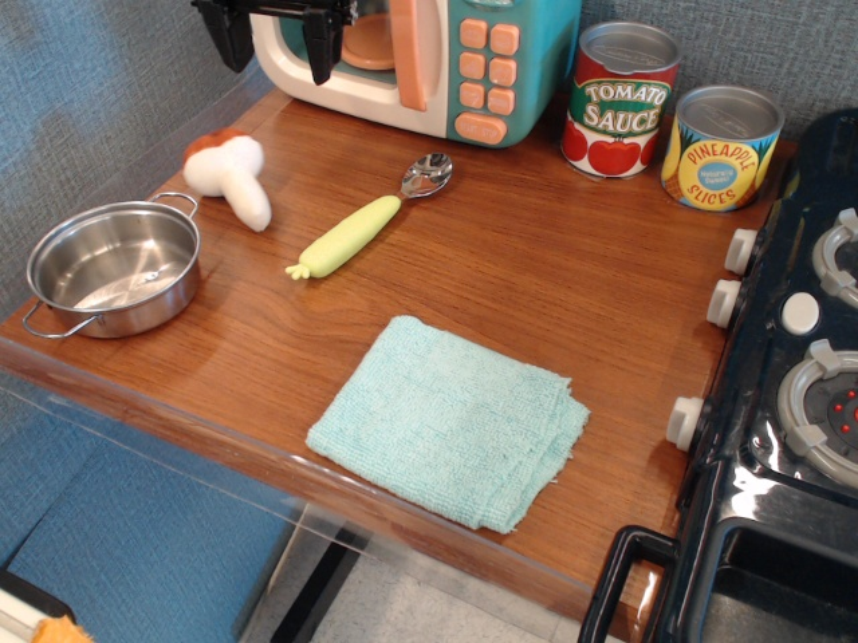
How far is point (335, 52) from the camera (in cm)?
49.6
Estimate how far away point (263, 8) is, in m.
0.468
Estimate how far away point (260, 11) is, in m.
0.470
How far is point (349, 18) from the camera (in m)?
0.457
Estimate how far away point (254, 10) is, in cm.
47.1
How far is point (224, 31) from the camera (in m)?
0.477
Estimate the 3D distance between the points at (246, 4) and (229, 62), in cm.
4.0
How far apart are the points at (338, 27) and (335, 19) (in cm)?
1.0
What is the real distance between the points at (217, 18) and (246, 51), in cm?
3.7
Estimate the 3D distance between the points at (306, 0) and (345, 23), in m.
0.026
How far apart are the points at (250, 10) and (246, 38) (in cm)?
3.3
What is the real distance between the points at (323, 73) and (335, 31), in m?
0.026
